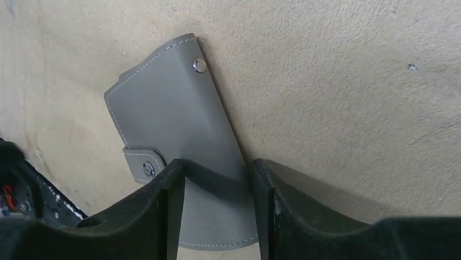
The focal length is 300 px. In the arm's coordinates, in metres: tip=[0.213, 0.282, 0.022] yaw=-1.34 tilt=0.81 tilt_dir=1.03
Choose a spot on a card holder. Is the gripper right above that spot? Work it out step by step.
Card holder: pixel (174, 113)
Going straight down, the gripper lands at: (218, 164)
Gap right in the image ≈ -0.023 m
Gap up in the image ≈ 0.023 m
Image right, in the arm's axes = (cos(yaw), sin(yaw)) = (cos(-1.34), sin(-1.34)) = (0.229, -0.973)
Image up, in the arm's axes = (-sin(yaw), cos(yaw)) = (0.973, 0.229)
Move = gap right × image right + gap up × image up = -0.023 × (0.229, -0.973) + 0.023 × (0.973, 0.229) = (0.017, 0.028) m
Target = tip + move = (0.213, 0.282) + (0.017, 0.028) = (0.230, 0.310) m
Length of the move = √(0.017² + 0.028²) = 0.033 m
Lined up (within 0.02 m)? 0.033 ≥ 0.02, so no
